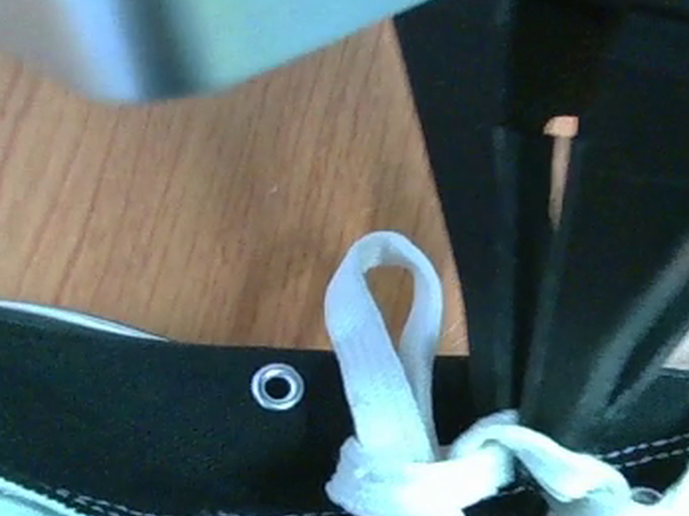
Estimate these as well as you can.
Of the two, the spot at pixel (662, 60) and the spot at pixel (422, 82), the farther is the spot at pixel (422, 82).
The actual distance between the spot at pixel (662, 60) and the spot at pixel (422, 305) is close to 8.4 cm.
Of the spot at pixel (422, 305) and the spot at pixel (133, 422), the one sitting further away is the spot at pixel (422, 305).
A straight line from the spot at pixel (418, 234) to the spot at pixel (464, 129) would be 8.6 cm long.
